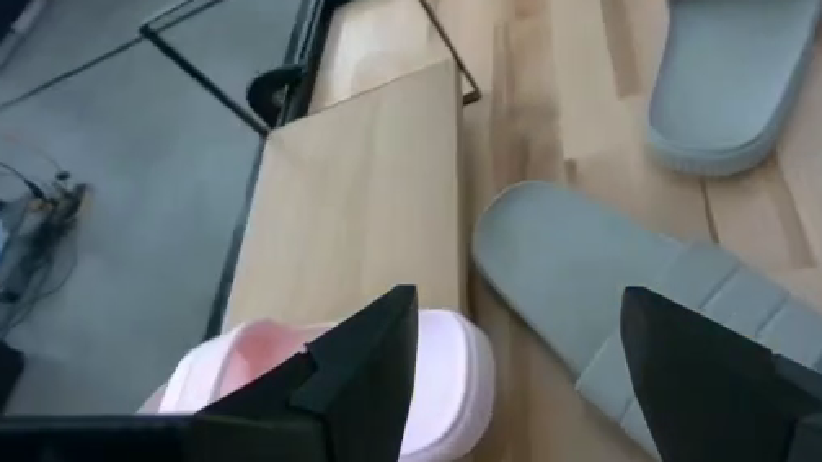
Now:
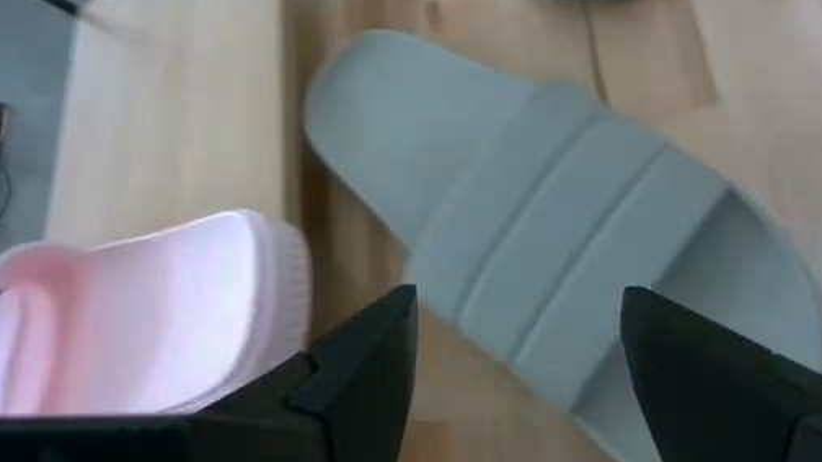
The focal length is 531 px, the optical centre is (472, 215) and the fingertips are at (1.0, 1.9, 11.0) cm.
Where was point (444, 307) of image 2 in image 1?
[612, 411]
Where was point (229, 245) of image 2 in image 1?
[443, 338]
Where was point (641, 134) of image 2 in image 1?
[769, 285]
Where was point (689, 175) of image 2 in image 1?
[807, 320]
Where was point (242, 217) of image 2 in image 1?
[451, 316]
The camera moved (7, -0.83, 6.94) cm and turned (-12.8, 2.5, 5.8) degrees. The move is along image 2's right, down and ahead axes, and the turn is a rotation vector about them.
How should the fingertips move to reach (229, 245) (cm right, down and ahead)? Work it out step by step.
Match in image 1: (443, 338)
Lens distortion: small
Corrected for the turn = (443, 338) rotated by (12.8, -2.5, -5.8) degrees = (427, 221)
Shift in x = 427 − 229 = 198 px
Pixels from centre = 427 − 472 = -45 px
Depth = (focal length × move right − pixels from centre × move ahead) / shift = (531 × 7 − (-45) × 6.94) / 198 = (3717 − (-312.3)) / 198 = 4029.3 / 198 = 20.4 cm
Right of the camera = (x − centre x) × depth / focal length = (229 − 472) × 20.4 / 531 = -9.3 cm
Down from the camera = (y − centre y) × depth / focal length = (245 − 215) × 20.4 / 531 = 1.2 cm
From the fingertips = (right, down, depth) − fingertips = (-9.3, 1.2, 20.4) − (1.0, 1.9, 11.0) = (-10.3, -0.7, 9.4) cm
Between the fingers? no
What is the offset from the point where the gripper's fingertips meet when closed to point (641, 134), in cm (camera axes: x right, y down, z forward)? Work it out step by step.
Match in image 1: (769, 285)
Lens distortion: small
Corrected for the turn = (769, 285) rotated by (12.8, -2.5, -5.8) degrees = (739, 137)
Shift in x = 739 − 641 = 98 px
Pixels from centre = 739 − 472 = 267 px
Depth = (focal length × move right − pixels from centre × move ahead) / shift = (531 × 7 − 267 × 6.94) / 98 = (3717 − 1852.98) / 98 = 1864.02 / 98 = 19.0 cm
Right of the camera = (x − centre x) × depth / focal length = (641 − 472) × 19.0 / 531 = 6.0 cm
Down from the camera = (y − centre y) × depth / focal length = (134 − 215) × 19.0 / 531 = -2.9 cm
From the fingertips = (right, down, depth) − fingertips = (6.0, -2.9, 19.0) − (1.0, 1.9, 11.0) = (5.0, -4.8, 8.0) cm
Between the fingers? no
